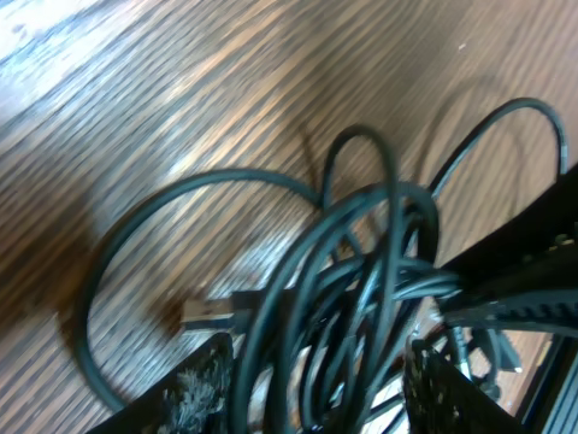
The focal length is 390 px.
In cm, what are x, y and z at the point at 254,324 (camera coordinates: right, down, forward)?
(-0.8, 2.7, 9.7)

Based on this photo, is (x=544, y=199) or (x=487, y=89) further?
(x=487, y=89)

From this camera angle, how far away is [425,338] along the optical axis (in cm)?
19.0

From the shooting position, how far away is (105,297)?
0.377 ft

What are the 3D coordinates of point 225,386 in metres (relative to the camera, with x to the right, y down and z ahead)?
(-0.014, 0.038, 0.089)

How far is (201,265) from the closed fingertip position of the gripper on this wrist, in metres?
0.052

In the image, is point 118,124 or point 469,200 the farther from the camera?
point 469,200

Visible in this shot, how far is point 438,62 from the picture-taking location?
172 mm

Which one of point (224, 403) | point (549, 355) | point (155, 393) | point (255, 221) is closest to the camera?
point (155, 393)

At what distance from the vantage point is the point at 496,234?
0.116m

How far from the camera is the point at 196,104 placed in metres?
0.121

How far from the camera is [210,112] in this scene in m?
0.123

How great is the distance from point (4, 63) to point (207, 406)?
0.091 metres

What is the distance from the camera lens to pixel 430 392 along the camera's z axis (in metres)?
0.073

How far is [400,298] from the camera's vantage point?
0.114m

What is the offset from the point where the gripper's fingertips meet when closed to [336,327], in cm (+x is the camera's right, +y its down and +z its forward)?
(0.5, -0.4, 1.2)

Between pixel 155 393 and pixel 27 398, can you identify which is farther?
pixel 27 398

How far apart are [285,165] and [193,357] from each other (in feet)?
0.254

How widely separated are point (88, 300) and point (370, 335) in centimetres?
7.8

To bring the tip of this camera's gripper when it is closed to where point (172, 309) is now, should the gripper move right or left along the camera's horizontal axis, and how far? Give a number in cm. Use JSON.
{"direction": "left", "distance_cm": 4.4}

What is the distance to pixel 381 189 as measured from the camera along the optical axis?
119 mm

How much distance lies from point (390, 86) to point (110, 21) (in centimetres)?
10.4

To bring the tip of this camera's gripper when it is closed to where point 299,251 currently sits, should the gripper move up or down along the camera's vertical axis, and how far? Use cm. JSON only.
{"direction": "up", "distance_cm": 2.5}

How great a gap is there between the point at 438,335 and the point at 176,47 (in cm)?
17.1

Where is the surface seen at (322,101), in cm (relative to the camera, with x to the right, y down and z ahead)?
(1.2, -4.2, 14.3)

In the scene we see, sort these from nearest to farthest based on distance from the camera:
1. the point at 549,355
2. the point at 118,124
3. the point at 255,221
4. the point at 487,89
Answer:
the point at 118,124
the point at 255,221
the point at 487,89
the point at 549,355
